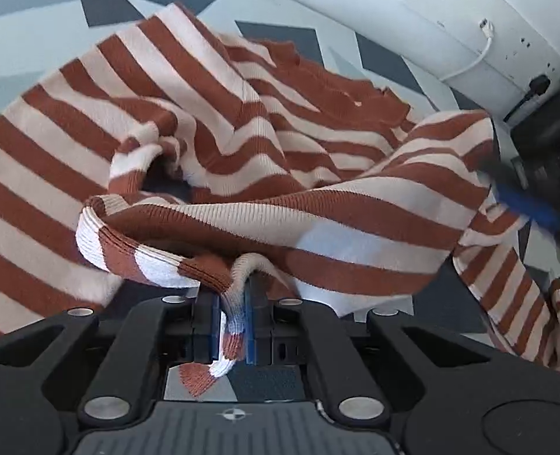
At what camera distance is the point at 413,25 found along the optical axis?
0.501 meters

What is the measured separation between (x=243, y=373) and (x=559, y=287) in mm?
423

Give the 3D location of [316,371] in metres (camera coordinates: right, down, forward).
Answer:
(0.007, 0.026, 0.076)

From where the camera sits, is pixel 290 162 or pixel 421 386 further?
pixel 290 162

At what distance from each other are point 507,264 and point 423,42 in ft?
1.008

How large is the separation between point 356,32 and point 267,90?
0.234m

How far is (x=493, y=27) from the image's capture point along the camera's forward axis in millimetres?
502

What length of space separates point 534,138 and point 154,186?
609 mm

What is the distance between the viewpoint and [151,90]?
0.876 ft

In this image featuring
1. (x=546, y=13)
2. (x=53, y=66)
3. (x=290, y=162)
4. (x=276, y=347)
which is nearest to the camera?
(x=276, y=347)

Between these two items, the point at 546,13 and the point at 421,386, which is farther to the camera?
the point at 546,13

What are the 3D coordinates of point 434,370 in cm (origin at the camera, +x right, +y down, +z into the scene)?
(2.8, 2.7, 7.3)

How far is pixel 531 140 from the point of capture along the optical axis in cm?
60.6

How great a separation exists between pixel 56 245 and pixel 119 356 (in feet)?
0.498

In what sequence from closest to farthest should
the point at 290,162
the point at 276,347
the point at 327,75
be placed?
the point at 276,347, the point at 290,162, the point at 327,75

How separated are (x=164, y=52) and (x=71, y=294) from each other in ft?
0.573

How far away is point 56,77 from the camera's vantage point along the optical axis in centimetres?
23.6

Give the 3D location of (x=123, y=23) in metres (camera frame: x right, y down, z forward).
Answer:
(-0.122, -0.160, 0.300)

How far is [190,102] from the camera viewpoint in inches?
10.82

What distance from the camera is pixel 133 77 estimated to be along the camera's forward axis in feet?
0.864

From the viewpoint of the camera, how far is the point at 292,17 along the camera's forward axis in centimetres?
43.5

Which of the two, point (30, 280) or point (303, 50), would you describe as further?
point (303, 50)

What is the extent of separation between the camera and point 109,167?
237mm
